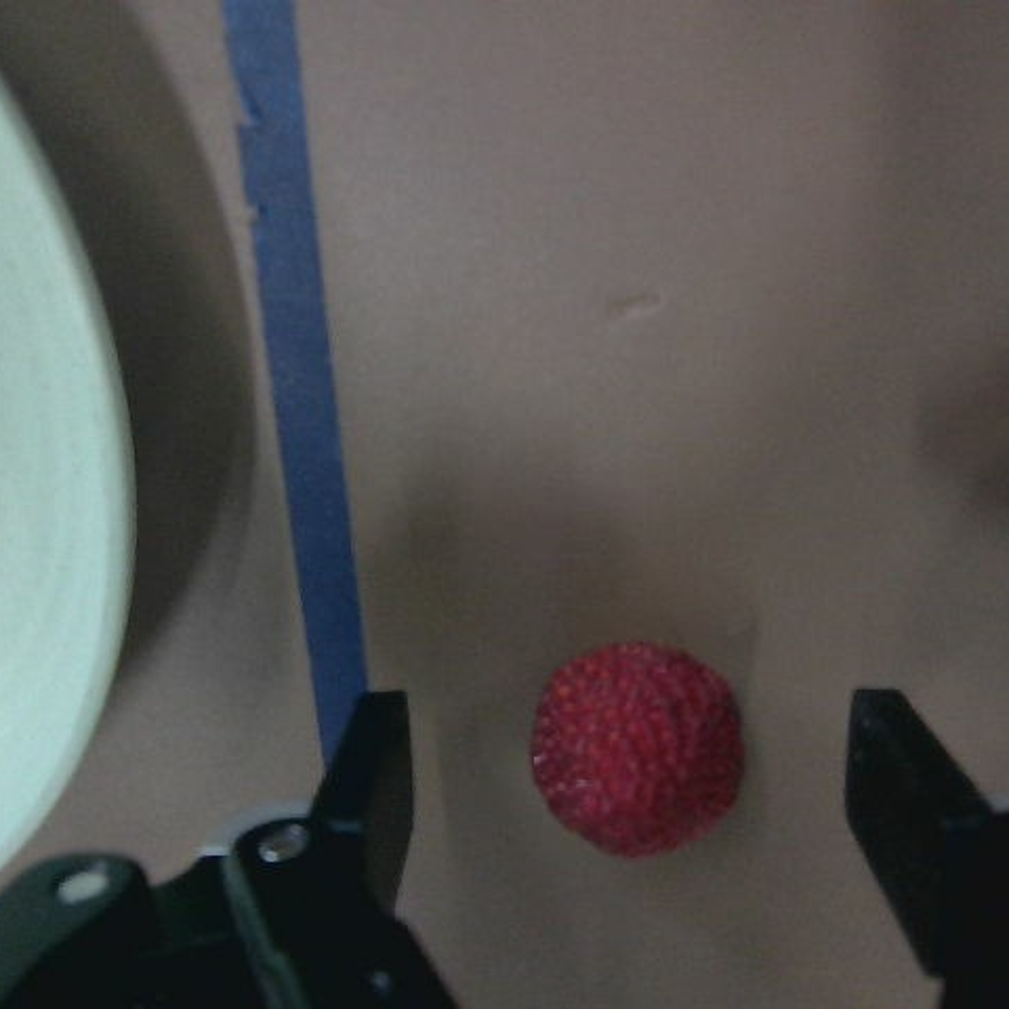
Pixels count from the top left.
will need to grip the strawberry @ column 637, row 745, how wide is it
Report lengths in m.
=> roughly 0.032 m
